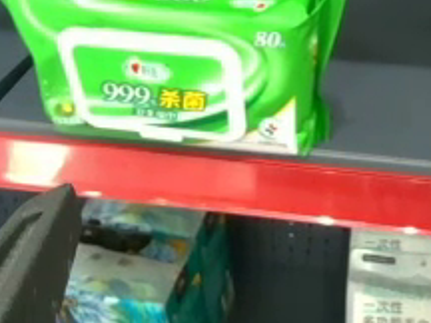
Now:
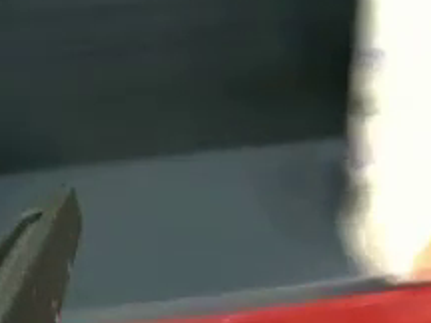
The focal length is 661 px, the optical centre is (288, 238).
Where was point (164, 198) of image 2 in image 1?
out of view
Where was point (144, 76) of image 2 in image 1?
out of view
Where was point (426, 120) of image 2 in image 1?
out of view
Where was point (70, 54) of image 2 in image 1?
out of view
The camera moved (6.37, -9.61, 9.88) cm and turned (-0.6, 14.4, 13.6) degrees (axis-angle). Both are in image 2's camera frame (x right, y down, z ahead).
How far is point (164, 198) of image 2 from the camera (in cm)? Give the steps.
In image 1: out of view, so can't triangulate
Depth by eye: about 39.6 cm
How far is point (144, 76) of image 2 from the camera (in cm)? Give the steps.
In image 1: out of view, so can't triangulate
Depth by eye: about 49.6 cm
